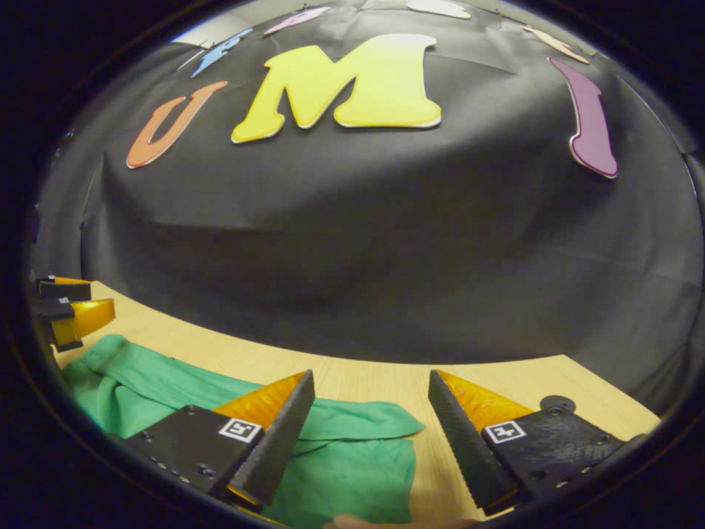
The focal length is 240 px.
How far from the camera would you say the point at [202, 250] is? ~32.5 centimetres.
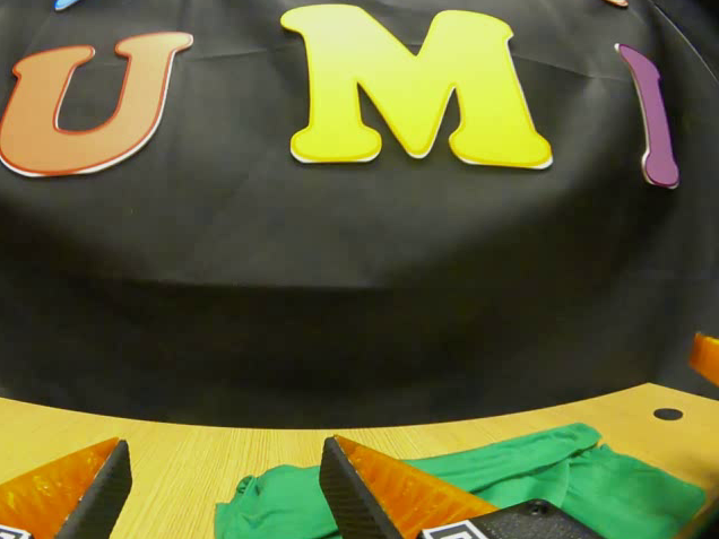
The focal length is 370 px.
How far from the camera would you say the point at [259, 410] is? ~38.6 centimetres.
